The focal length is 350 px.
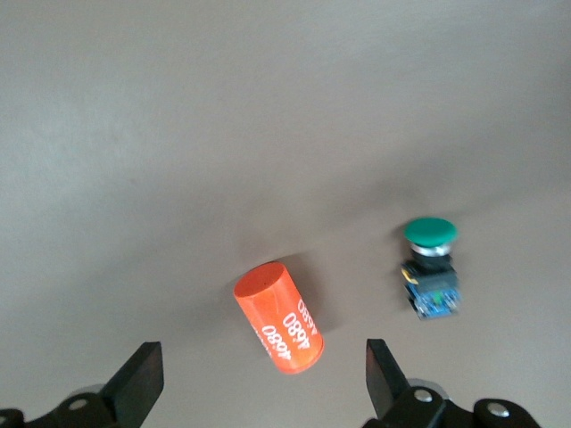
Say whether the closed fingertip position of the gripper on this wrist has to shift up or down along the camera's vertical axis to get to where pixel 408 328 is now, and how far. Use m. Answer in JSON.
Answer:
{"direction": "down", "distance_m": 0.042}

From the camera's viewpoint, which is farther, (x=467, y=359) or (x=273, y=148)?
(x=467, y=359)

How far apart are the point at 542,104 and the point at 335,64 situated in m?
0.162

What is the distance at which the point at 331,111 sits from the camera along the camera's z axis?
25.4 centimetres

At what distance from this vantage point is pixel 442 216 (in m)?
0.287

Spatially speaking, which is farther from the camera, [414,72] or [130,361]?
[414,72]

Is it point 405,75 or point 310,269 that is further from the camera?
point 310,269

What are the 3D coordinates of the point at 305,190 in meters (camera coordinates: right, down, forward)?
(0.014, -0.022, 0.274)

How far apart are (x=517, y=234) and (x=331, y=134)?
186mm

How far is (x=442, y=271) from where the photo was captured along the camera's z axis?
0.896ft

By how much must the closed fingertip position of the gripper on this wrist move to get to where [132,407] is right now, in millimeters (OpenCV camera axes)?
(-45, 5, -44)

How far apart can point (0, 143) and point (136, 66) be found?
116 millimetres

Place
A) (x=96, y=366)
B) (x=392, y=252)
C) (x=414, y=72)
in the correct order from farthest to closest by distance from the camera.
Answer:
(x=96, y=366) → (x=392, y=252) → (x=414, y=72)

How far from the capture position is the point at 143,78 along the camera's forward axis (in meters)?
0.240

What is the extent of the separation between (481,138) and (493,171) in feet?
0.100

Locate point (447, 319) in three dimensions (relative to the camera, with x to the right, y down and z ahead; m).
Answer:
(0.149, 0.095, 0.322)

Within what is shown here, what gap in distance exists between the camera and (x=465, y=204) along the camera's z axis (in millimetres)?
285

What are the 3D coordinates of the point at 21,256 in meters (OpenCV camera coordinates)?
(-0.217, 0.031, 0.279)

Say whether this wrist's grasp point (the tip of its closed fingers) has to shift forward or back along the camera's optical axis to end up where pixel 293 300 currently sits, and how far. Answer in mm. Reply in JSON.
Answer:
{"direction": "forward", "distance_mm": 106}

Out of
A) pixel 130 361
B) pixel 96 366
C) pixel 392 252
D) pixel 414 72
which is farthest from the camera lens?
pixel 96 366

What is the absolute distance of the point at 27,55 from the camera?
0.232 m

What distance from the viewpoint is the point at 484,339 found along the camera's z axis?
1.088 ft

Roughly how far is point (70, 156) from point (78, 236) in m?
0.065

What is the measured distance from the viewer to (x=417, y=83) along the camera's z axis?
251 mm

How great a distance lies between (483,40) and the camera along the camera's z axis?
243mm

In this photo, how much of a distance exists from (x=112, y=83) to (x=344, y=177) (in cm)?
18.1

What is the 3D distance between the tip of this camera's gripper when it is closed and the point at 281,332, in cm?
10.6
